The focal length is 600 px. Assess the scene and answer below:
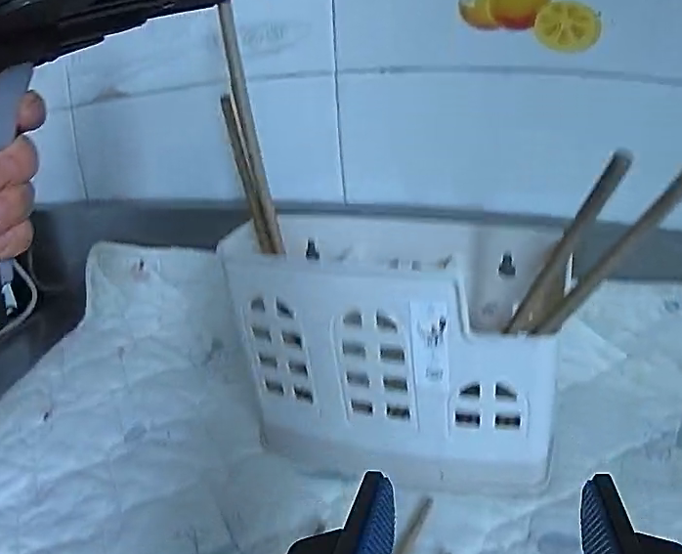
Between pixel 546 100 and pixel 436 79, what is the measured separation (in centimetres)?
8.2

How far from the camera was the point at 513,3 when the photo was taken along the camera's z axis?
375 millimetres

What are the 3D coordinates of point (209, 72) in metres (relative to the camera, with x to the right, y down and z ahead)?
(-0.122, -0.180, 0.506)

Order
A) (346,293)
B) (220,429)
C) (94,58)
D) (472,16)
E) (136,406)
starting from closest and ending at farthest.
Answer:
(346,293) < (472,16) < (220,429) < (136,406) < (94,58)

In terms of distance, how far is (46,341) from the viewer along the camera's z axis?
624 millimetres

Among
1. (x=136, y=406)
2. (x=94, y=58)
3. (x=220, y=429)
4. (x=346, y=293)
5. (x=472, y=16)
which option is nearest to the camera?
(x=346, y=293)

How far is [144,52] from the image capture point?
52.8cm

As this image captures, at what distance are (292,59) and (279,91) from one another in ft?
0.10

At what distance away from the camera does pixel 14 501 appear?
0.37 metres

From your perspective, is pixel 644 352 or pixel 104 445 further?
pixel 104 445

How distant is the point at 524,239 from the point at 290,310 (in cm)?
13.6

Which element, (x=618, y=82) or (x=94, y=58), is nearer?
(x=618, y=82)

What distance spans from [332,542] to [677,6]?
38.9cm

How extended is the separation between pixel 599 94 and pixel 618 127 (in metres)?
0.03

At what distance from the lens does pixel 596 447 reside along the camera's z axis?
1.152 ft

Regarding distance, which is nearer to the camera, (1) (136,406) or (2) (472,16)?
(2) (472,16)

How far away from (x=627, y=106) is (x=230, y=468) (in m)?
0.36

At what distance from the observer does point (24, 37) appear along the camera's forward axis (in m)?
0.20

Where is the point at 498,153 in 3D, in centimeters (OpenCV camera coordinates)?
(11.3, -9.2, 42.5)

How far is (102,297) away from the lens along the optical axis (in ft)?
2.02

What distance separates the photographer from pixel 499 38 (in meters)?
0.39

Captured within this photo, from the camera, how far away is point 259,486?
363 millimetres

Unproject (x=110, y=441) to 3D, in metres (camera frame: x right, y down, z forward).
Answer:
(-0.179, 0.117, 0.422)
